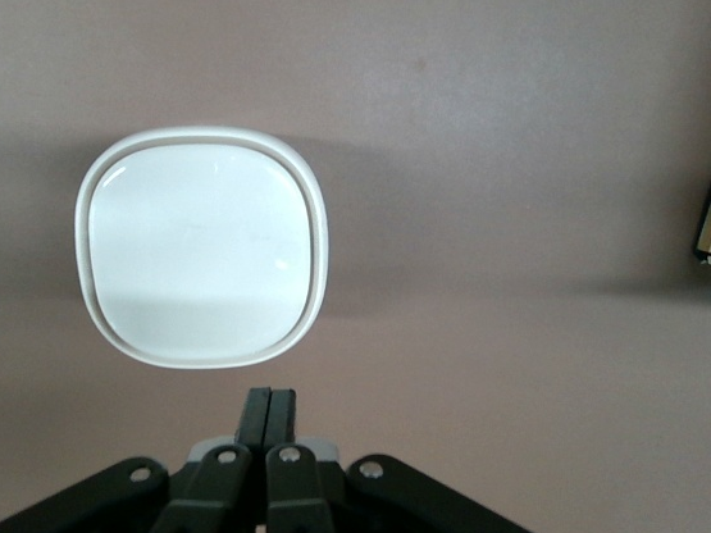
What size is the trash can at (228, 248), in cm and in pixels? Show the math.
True span ~ 13.2 cm
Edges: (76, 248), (328, 248)
Span in pixels = 328 - 76 = 252 px
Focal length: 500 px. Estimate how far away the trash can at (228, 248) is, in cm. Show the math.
Distance = focal length * true span / span in pixels = 500 * 13.2 / 252 = 26.2 cm
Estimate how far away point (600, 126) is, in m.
0.391
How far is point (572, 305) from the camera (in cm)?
42.6
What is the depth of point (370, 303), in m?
0.417
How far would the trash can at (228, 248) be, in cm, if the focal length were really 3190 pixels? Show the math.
Distance = focal length * true span / span in pixels = 3190 * 13.2 / 252 = 167.1 cm
